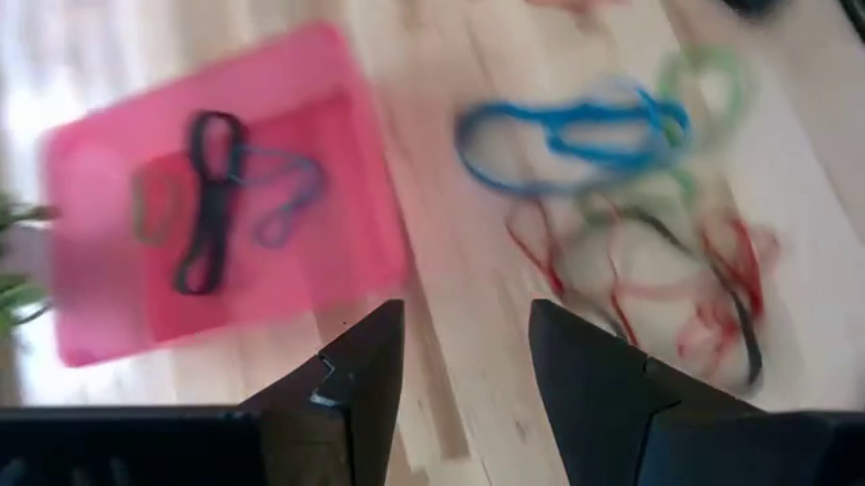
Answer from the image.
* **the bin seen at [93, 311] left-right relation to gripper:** Left
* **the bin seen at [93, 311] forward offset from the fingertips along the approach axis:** 19.6 cm
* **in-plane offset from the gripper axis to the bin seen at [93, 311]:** Left: 27.2 cm, down: 10.4 cm
